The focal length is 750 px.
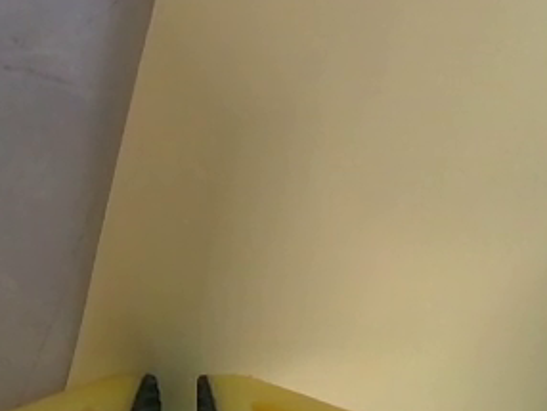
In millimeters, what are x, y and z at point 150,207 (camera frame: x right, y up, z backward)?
(-14, 0, -82)

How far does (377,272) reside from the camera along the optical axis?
104 millimetres

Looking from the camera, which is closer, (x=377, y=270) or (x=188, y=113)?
(x=188, y=113)

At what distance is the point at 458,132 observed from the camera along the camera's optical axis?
0.330 ft

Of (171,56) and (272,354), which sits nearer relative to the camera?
(171,56)

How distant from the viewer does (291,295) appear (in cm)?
9.8

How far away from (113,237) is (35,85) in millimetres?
20

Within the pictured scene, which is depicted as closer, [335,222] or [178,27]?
[178,27]

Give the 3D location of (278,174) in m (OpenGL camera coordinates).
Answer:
(0.000, 0.004, -0.089)

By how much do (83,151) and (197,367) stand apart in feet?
0.111

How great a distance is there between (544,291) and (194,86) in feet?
0.241

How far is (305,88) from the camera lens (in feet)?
0.281

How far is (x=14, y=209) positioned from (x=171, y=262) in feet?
0.066

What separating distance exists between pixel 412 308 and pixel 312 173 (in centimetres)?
3.0

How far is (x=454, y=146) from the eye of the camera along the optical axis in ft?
0.332

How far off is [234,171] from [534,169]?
0.159ft

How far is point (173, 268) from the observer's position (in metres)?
0.087

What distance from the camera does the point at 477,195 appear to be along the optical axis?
0.108 meters

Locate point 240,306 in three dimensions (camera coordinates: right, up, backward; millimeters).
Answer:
(-4, -12, -95)

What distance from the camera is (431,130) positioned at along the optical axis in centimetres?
9.8

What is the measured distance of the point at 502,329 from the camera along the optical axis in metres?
0.124
